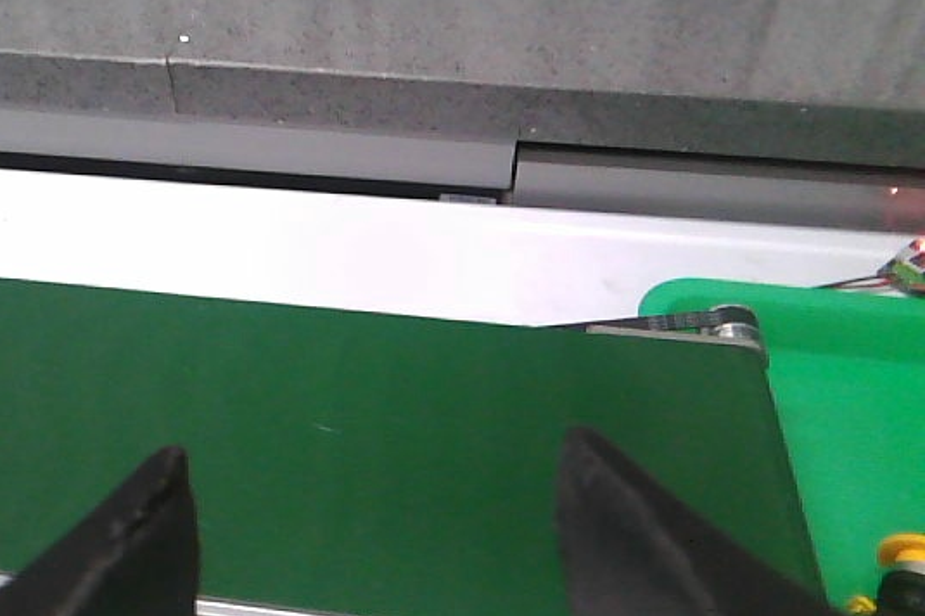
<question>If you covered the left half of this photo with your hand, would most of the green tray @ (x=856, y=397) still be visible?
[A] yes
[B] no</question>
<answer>[A]</answer>
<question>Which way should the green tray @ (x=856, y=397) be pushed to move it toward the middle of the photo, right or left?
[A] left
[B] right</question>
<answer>[A]</answer>
